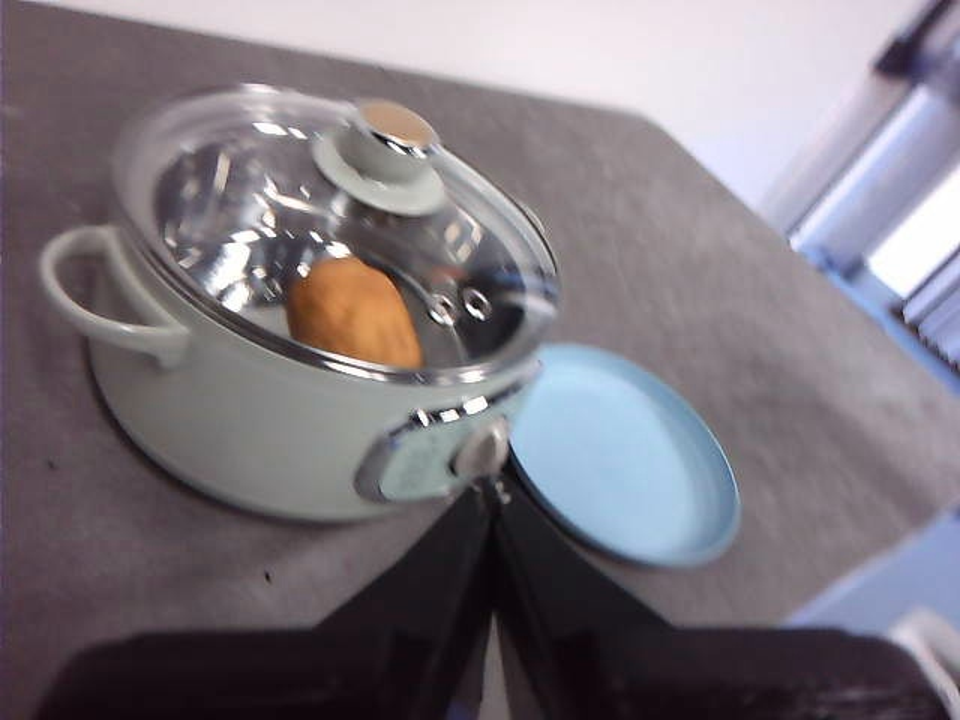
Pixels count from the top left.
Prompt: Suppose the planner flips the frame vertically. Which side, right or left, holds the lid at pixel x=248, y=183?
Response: Left.

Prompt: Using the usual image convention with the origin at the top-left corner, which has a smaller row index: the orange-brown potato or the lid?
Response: The lid.

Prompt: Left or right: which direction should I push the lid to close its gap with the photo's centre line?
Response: Right.

